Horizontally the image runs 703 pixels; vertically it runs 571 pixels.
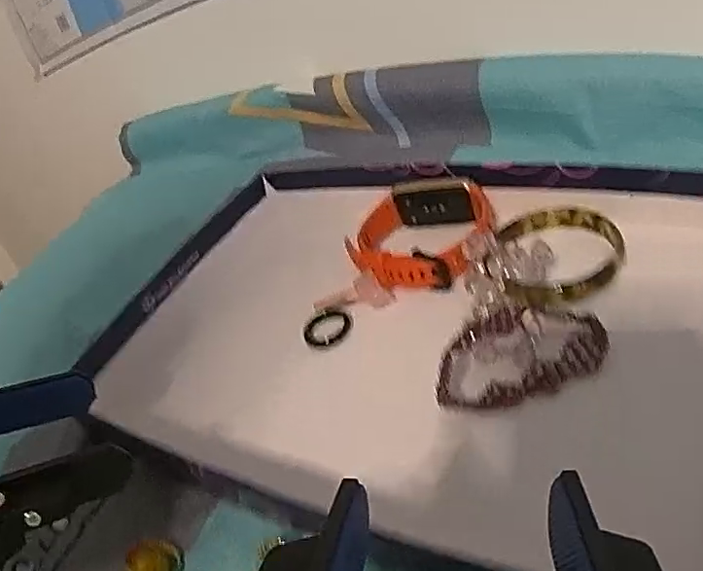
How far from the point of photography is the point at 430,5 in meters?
0.37

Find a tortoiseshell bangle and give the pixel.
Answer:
[575,259]

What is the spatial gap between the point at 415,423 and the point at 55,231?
40.06 inches

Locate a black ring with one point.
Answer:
[327, 329]

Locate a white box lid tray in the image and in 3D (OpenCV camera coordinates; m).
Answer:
(686, 453), at (0.104, 0.052, 0.159)

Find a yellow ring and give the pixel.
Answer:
[152,562]

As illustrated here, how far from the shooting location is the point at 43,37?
2.128 feet

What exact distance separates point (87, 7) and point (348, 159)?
0.38 meters

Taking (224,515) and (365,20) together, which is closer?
(224,515)

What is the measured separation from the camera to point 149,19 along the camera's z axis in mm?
525

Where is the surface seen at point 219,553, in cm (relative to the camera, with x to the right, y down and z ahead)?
(-5.1, 9.6, 19.9)

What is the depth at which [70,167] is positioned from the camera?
82.4 cm

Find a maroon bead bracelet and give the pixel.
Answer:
(521, 361)

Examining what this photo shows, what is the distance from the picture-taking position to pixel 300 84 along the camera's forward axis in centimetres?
46.4

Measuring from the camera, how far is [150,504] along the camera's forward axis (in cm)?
23.1

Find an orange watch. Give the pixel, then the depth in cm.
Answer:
[418, 262], 25.8 cm

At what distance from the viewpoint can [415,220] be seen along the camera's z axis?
305mm

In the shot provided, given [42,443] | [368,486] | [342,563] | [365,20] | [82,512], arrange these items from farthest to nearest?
1. [365,20]
2. [42,443]
3. [82,512]
4. [368,486]
5. [342,563]

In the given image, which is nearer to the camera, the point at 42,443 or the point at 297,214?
the point at 42,443

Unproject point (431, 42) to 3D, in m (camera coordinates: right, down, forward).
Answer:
(0.049, -0.169, 0.386)

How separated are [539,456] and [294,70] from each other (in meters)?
0.39

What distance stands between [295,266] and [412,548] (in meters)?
0.20

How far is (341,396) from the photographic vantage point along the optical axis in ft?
0.77
